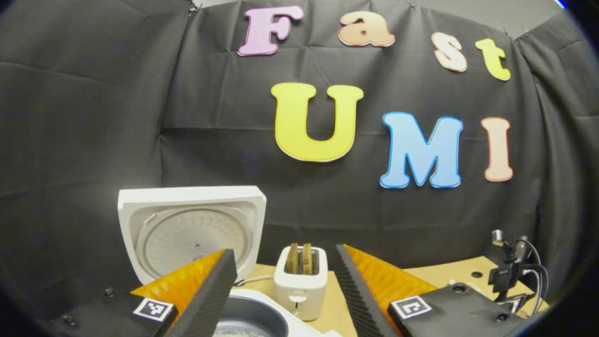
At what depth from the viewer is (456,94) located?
73.1 centimetres

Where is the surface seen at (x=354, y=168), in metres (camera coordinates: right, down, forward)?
(0.204, 0.002, 0.816)

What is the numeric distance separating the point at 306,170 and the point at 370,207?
0.30 metres

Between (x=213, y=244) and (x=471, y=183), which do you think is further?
(x=471, y=183)

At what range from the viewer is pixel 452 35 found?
2.344ft

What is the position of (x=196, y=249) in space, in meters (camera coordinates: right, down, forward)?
(-0.177, 0.165, 0.340)

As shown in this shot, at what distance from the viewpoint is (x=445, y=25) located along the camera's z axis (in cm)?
71.5

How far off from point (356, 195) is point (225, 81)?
764 millimetres

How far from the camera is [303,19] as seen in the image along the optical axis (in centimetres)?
83.2

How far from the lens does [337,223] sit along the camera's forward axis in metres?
0.83

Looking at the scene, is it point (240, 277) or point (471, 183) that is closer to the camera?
point (240, 277)

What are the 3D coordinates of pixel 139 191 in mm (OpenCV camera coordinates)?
(-227, 43, 260)

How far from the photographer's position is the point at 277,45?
85.2 cm

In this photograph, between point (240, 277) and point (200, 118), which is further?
point (200, 118)

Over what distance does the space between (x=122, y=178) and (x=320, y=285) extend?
0.78 m

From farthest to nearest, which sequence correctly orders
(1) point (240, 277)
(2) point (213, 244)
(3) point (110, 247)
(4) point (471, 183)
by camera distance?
(4) point (471, 183) > (3) point (110, 247) > (1) point (240, 277) > (2) point (213, 244)

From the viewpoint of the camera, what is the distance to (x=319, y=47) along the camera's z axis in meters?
0.83

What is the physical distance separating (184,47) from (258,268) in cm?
121.8

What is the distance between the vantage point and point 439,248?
2.542 ft

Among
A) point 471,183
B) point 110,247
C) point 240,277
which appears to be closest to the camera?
point 240,277

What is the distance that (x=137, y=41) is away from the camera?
0.60 metres

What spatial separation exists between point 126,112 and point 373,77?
999 mm

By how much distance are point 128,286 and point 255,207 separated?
0.80m
